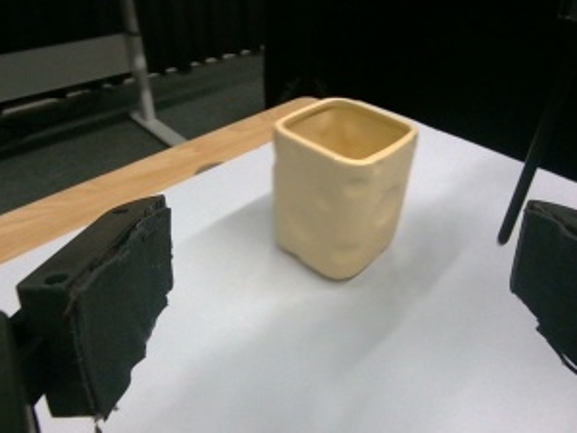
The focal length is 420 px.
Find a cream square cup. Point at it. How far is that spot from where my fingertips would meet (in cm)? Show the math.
Where the fingertips would meet: at (339, 234), depth ~ 11.4 cm
Cream square cup: at (345, 143), depth ~ 34.9 cm
Forward = object depth - fingertip depth = 34.9 - 11.4 = 23.5 cm
Right of the fingertips ~ 2.5 cm
Down from the fingertips ~ -6.0 cm
Total distance = sqrt(forward**2 + right**2 + down**2) = sqrt(23.5**2 + 2.5**2 + (-6.0)**2) = 24.4 cm
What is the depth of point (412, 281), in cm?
33.0
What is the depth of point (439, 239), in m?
0.373
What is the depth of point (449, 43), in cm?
88.9
